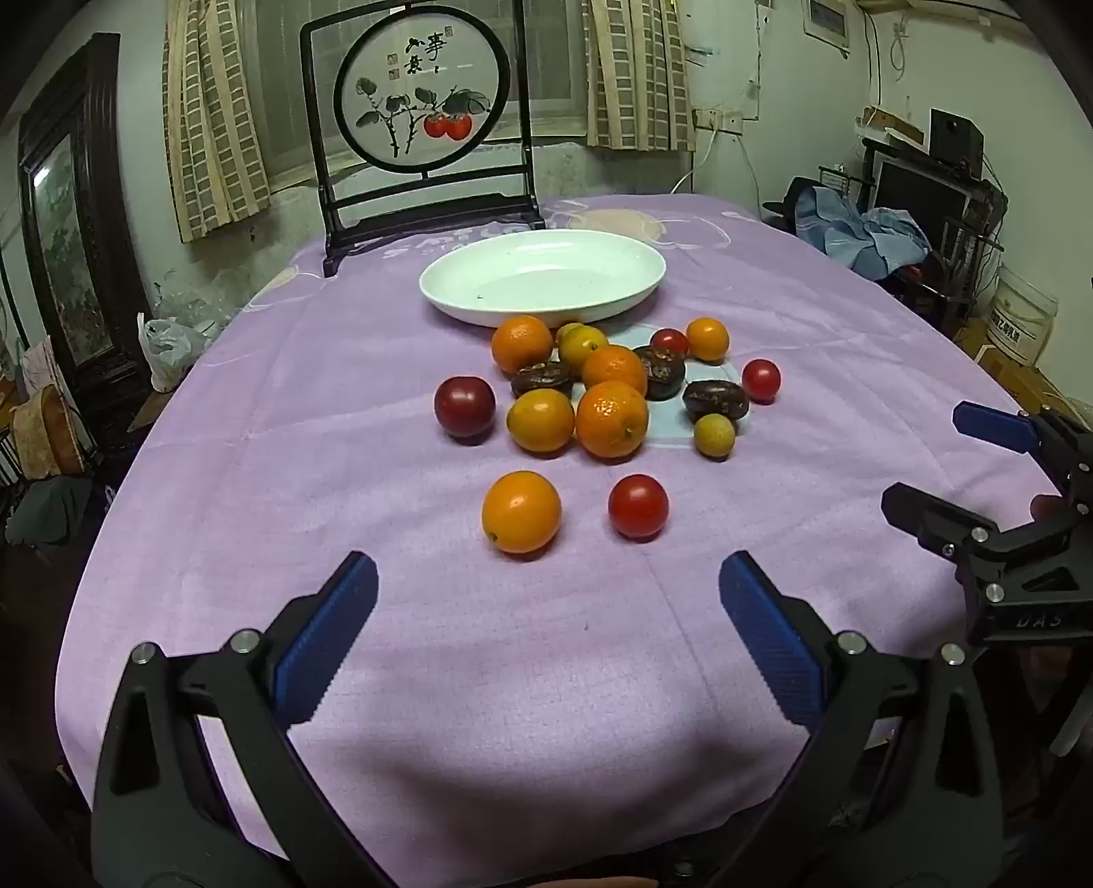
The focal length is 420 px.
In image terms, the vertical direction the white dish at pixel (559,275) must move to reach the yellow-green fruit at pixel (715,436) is down.
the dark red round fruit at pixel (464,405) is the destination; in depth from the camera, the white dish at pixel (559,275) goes closer
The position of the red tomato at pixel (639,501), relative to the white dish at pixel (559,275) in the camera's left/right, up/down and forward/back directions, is 2.8 cm right, 20.9 cm down and 26.1 cm back.
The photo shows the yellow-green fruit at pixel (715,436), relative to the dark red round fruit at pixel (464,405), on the right.
